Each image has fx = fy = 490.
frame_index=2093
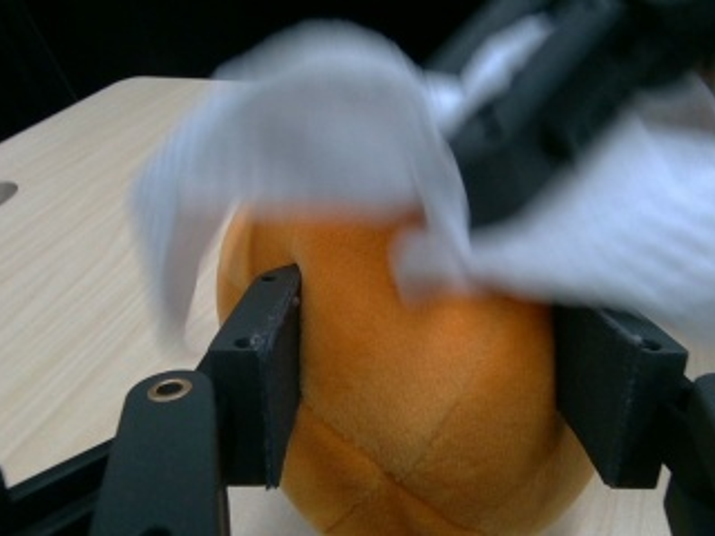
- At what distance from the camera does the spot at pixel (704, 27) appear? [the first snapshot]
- Depth: 3.2 in.
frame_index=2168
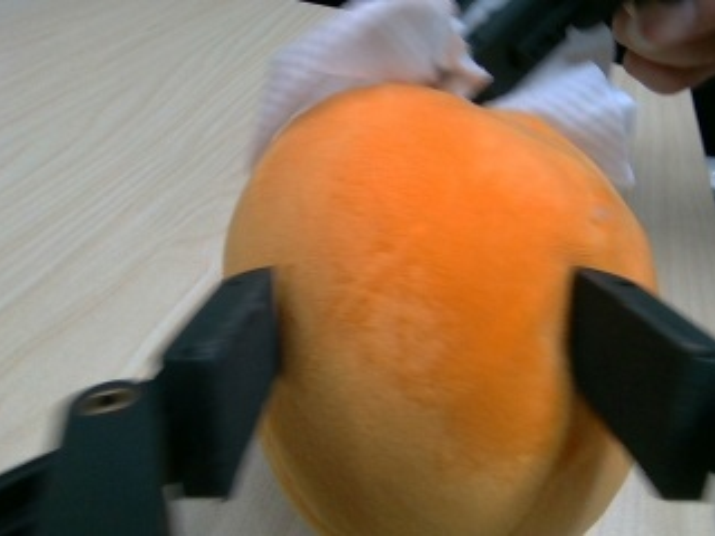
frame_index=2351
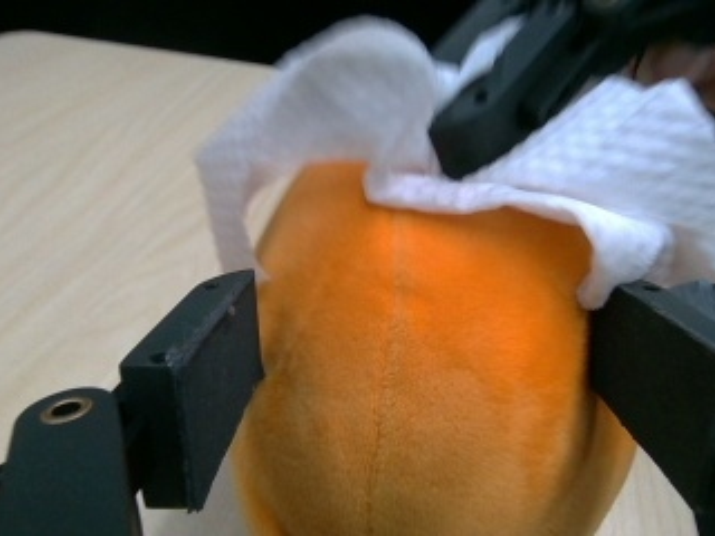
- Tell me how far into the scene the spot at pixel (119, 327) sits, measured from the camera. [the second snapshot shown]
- 7.6 in or so.
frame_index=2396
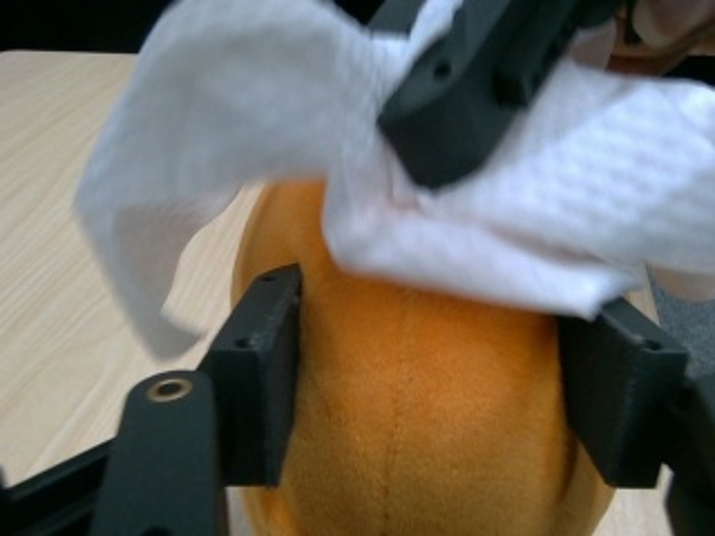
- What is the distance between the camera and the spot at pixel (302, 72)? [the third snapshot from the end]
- Somewhere near 4.9 in.
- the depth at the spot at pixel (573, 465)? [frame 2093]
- The camera is 3.7 in from the spot at pixel (573, 465).
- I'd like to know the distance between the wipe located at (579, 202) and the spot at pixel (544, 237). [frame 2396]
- Just about 0.3 in.
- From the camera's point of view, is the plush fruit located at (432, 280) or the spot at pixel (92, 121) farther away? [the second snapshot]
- The spot at pixel (92, 121) is farther.
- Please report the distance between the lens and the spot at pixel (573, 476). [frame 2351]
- 3.3 in from the camera.
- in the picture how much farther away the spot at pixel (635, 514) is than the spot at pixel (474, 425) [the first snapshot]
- Around 3.1 in, I think.
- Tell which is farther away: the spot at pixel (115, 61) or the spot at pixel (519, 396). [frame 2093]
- Farther: the spot at pixel (115, 61)
